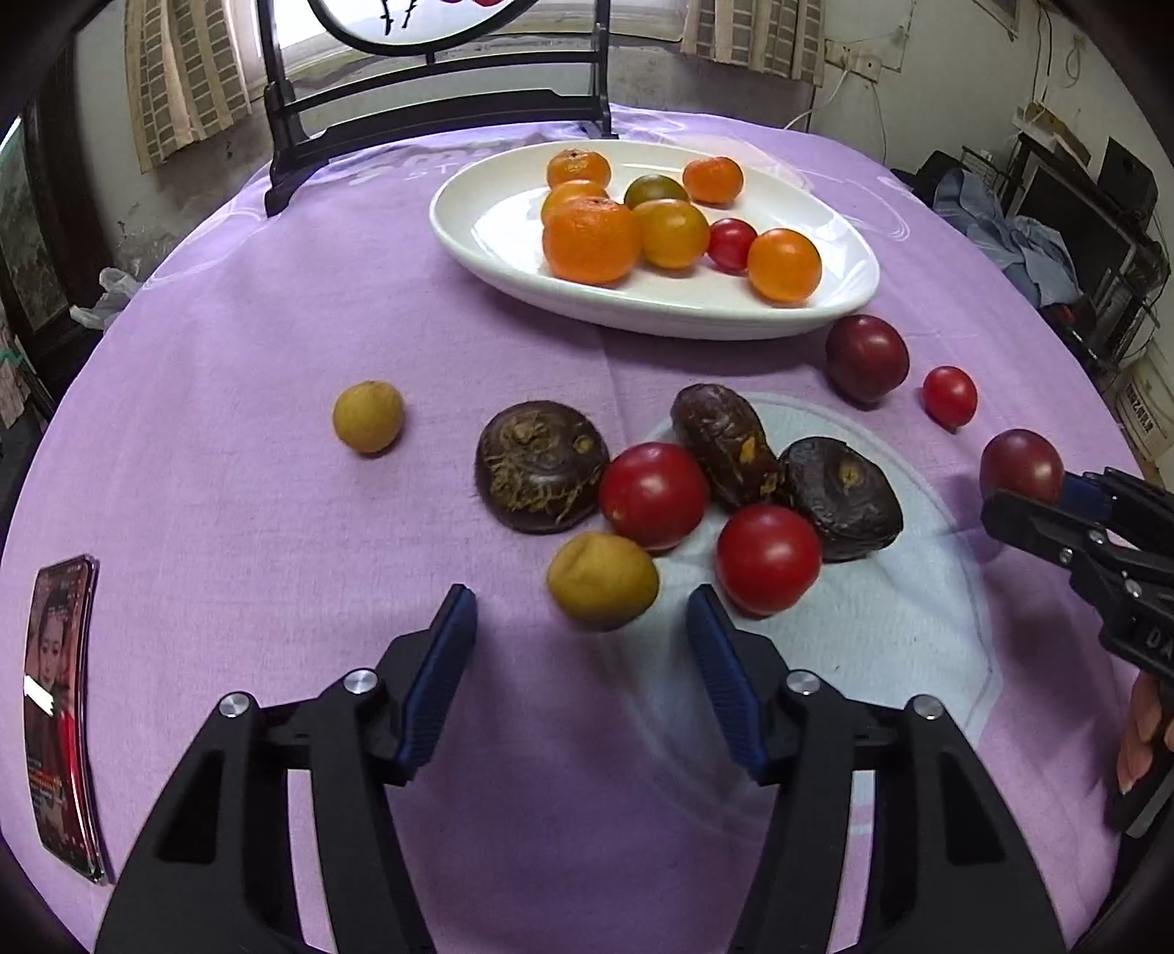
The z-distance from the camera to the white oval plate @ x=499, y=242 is 22 centimeters.
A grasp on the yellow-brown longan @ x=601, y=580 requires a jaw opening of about 3 centimeters.
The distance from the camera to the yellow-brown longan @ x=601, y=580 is 11 centimeters.
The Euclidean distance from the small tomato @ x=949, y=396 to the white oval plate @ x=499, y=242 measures 25 centimeters.
